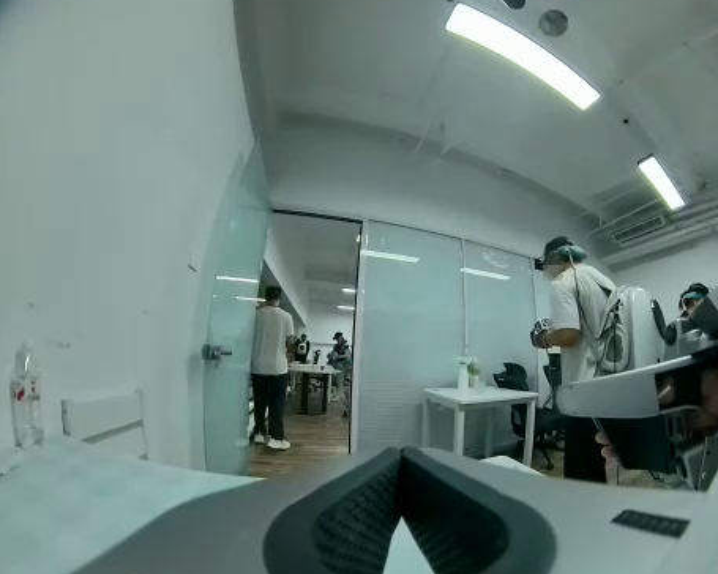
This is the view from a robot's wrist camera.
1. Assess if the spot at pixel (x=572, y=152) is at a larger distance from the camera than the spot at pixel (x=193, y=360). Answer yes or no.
Yes.
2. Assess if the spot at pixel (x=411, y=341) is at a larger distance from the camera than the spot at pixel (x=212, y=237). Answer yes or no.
Yes.
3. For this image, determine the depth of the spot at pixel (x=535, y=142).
6.8 feet.
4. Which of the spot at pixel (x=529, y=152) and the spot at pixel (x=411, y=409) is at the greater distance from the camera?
The spot at pixel (x=529, y=152).
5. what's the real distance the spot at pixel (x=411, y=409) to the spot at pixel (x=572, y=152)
11.1 feet.
